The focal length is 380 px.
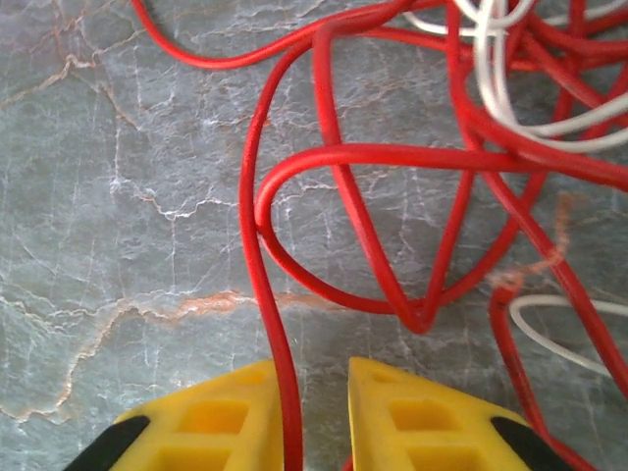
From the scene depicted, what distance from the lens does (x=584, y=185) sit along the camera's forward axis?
0.301 ft

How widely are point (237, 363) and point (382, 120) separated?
8.0 cm

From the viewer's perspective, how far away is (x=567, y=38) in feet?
0.287

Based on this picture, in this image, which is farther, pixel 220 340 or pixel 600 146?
pixel 220 340

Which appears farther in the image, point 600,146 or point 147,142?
point 147,142

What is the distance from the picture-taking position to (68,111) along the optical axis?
0.454 ft

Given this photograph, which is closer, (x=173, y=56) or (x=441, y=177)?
(x=441, y=177)

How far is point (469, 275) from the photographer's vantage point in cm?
9.5

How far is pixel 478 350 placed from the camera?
9.4 centimetres

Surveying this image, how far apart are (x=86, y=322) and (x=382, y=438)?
109 millimetres

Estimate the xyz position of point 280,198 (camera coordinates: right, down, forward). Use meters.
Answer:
(-0.011, -0.010, 0.112)

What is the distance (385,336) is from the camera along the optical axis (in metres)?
0.100

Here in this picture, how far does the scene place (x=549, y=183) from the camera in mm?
94

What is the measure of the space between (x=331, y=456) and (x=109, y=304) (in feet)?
0.273

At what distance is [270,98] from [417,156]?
0.222 ft

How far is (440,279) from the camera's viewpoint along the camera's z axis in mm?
97

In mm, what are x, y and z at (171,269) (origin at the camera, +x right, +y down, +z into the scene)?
(-46, 12, 119)

